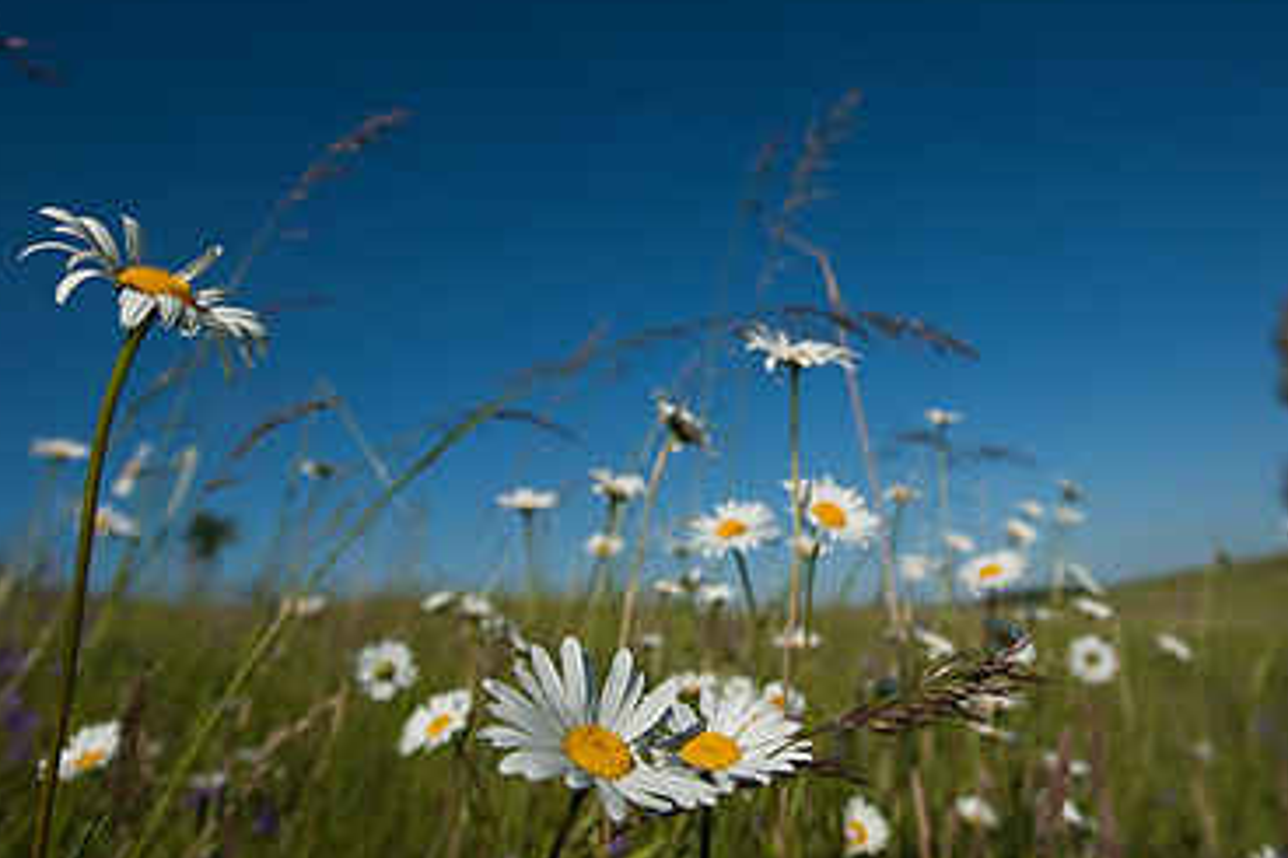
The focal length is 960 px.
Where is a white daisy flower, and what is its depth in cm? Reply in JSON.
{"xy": [145, 281], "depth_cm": 19.8}
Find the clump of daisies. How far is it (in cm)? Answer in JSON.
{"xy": [593, 733], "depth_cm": 17.9}
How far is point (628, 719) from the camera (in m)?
0.184
